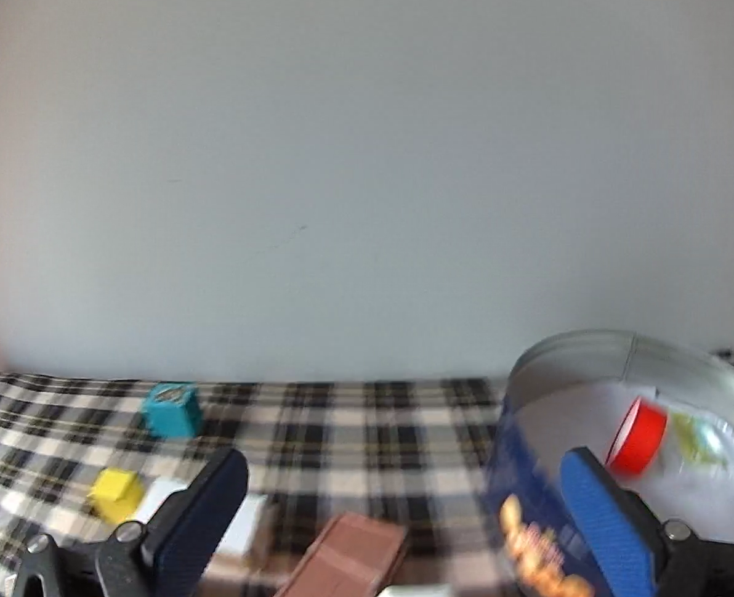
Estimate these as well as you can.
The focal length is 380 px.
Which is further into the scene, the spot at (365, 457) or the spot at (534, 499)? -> the spot at (365, 457)
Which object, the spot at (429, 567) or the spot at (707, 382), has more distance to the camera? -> the spot at (707, 382)
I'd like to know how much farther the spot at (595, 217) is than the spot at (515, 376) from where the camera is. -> 3.4 inches
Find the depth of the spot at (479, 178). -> 11.0 inches
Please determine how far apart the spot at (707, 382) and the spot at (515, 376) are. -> 8.7 inches
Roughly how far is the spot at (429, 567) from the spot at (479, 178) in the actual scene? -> 10.7 inches
